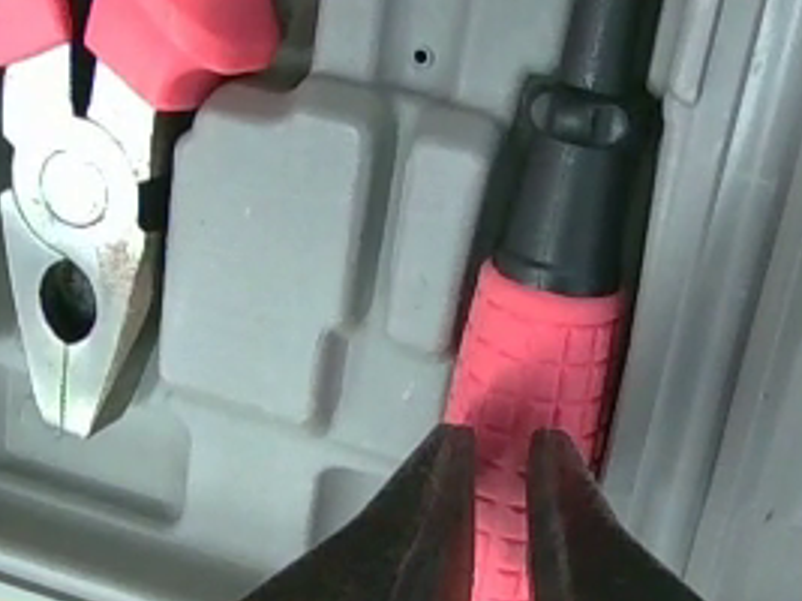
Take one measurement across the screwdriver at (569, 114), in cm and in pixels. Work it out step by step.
True size ≈ 1.7 cm
Endpoints: (521, 106), (657, 131)
Apparent size = √((657 - 521)² + (131 - 106)²) = 138 px
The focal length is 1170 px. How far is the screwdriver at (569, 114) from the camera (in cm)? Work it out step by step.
Distance from the camera = focal length · true size / apparent size = 1170 · 1.7 / 138 = 14.4 cm
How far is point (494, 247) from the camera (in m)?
0.151
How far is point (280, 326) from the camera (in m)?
0.159
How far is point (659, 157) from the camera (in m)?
0.138
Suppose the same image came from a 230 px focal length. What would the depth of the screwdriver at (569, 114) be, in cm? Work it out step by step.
Distance from the camera = focal length · true size / apparent size = 230 · 1.7 / 138 = 2.8 cm
